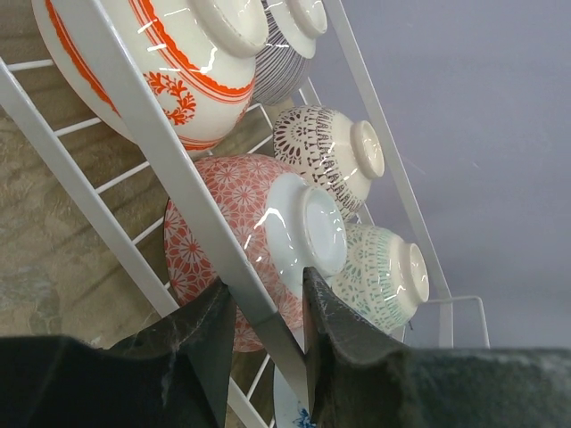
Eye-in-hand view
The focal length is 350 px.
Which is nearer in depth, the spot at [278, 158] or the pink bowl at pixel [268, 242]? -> The pink bowl at pixel [268, 242] is nearer.
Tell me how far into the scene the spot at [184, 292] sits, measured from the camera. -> I'd say 15.7 cm.
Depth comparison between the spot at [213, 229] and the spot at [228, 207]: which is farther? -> The farther one is the spot at [228, 207].
